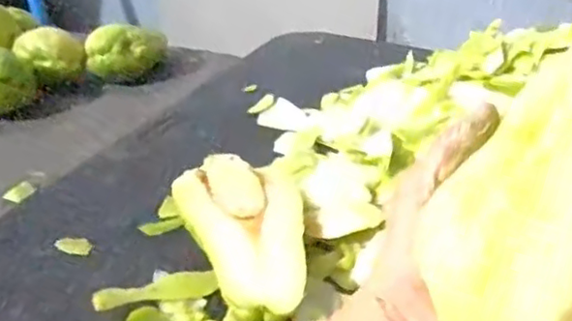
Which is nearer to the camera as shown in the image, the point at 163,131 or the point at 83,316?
the point at 83,316

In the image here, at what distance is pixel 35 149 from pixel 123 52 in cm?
19.8

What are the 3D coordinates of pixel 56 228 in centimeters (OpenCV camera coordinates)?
(-19.3, 5.8, 55.9)

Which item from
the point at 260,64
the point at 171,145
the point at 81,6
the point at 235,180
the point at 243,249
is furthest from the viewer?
the point at 81,6

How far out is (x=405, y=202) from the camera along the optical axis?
11.69 inches

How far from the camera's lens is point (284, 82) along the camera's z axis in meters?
0.827

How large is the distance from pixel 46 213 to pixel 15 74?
300mm

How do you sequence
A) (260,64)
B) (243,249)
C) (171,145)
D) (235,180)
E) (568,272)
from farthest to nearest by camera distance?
1. (260,64)
2. (171,145)
3. (235,180)
4. (243,249)
5. (568,272)

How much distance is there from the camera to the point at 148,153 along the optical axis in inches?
26.35

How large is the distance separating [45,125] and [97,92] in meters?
0.094

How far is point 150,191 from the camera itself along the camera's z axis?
0.647 metres

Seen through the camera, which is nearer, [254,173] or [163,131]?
[254,173]

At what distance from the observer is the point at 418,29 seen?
1.633 m

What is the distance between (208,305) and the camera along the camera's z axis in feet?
1.520

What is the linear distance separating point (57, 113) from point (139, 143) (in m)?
0.197

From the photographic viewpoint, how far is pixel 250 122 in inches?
30.00

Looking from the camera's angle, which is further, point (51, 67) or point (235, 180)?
point (51, 67)

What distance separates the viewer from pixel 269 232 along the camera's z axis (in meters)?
0.472

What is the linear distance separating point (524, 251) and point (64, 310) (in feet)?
1.410

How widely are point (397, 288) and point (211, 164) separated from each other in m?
0.281

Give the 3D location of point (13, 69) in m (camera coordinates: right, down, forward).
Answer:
(-0.325, -0.109, 0.792)

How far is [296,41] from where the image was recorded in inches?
35.14

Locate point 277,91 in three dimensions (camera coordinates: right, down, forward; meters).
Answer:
(-0.011, -0.087, 0.812)
